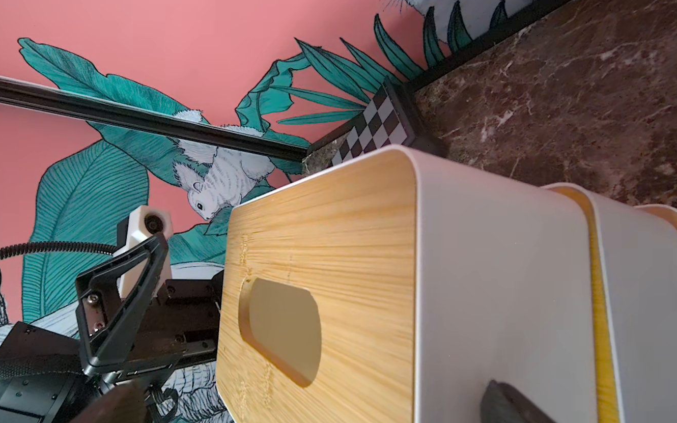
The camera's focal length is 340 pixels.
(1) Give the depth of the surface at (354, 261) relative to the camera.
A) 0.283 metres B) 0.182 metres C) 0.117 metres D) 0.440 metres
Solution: C
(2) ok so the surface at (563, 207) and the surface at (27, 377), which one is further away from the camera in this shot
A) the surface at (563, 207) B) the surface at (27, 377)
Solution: B
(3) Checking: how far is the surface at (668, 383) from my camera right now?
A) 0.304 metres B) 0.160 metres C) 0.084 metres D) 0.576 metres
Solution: B
